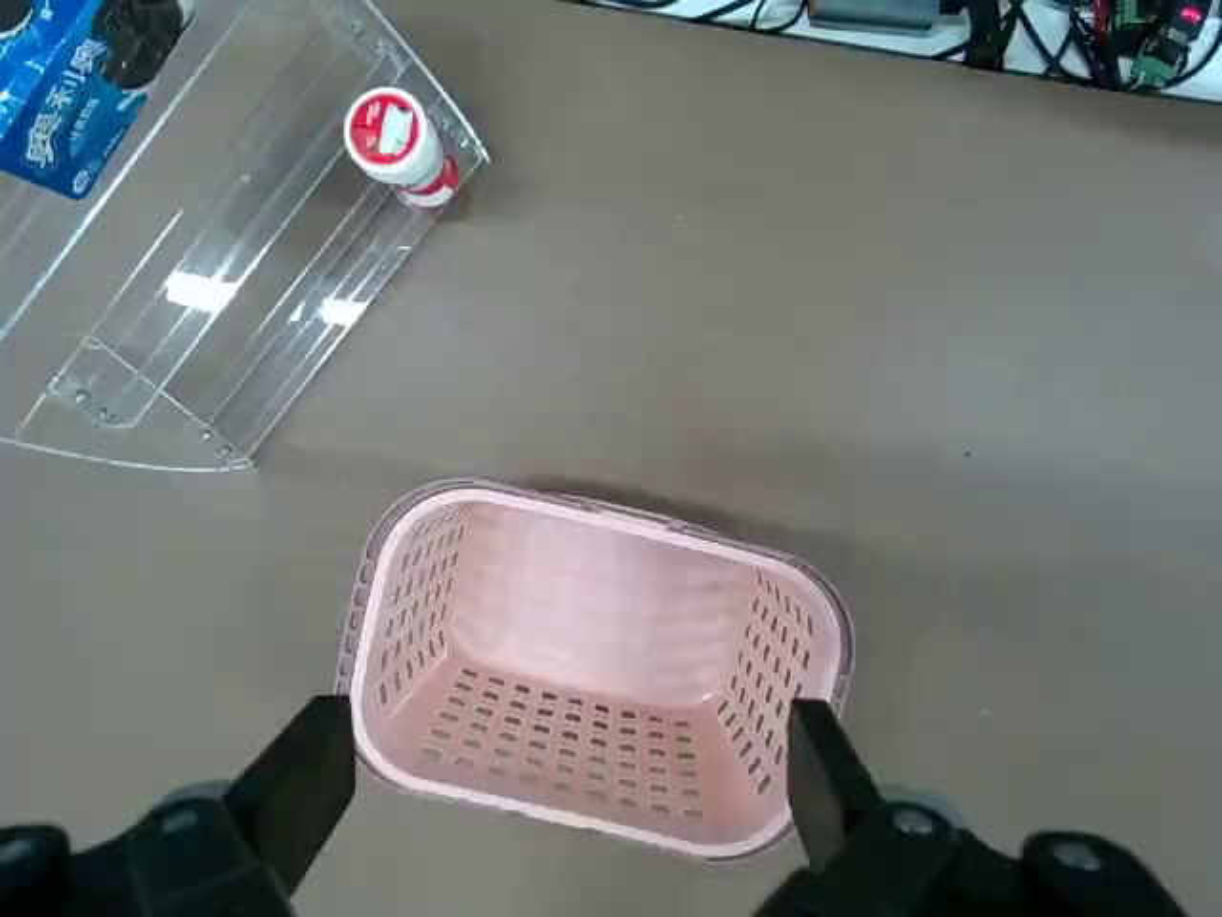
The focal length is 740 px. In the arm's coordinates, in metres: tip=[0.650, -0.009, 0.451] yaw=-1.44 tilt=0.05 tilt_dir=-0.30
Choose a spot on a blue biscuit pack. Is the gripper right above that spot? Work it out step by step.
Blue biscuit pack: at (83, 62)
Where the gripper would land: (598, 516)
Error right in the image ≈ -0.234 m
Error up in the image ≈ 0.225 m
Image right, in the arm's axes = (cos(yaw), sin(yaw)) = (cos(-1.44), sin(-1.44)) = (0.130, -0.991)
Image up, in the arm's axes = (-sin(yaw), cos(yaw)) = (0.991, 0.130)
Move = error right × image right + error up × image up = -0.234 × (0.130, -0.991) + 0.225 × (0.991, 0.130) = (0.193, 0.261) m
New position = tip + move = (0.650, -0.009) + (0.193, 0.261) = (0.843, 0.252) m
Length of the move = √(0.193² + 0.261²) = 0.325 m
Lined up (within 0.02 m)? 0.325 ≥ 0.02, so no
